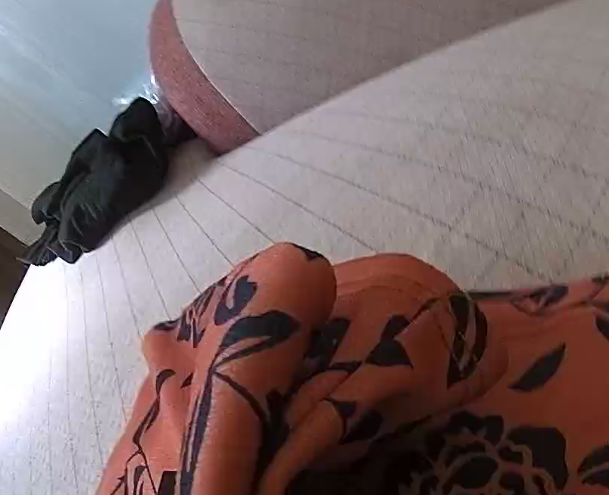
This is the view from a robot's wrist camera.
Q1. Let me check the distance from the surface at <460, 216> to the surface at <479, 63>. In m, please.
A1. 0.168 metres

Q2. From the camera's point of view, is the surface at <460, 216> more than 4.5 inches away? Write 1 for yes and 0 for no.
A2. 1

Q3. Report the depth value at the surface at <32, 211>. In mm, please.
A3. 672 millimetres

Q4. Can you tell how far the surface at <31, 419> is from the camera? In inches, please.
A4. 15.7 inches

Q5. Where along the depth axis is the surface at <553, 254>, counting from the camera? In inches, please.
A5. 7.6 inches

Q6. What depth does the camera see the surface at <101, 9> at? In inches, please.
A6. 28.6 inches

